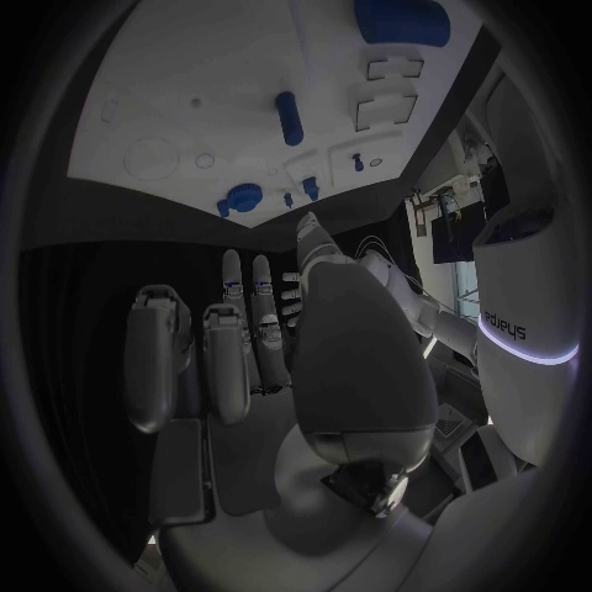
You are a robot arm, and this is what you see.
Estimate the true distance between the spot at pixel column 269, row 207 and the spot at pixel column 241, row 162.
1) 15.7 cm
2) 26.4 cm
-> 1)
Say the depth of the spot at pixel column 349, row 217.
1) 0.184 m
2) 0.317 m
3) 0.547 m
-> 3)
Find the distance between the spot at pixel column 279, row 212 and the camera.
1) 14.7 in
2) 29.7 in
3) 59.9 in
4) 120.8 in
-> 1)
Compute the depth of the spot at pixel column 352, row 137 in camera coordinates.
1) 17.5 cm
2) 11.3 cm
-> 1)
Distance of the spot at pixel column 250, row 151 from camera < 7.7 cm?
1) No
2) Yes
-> 1)
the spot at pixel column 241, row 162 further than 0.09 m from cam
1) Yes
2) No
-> 1)
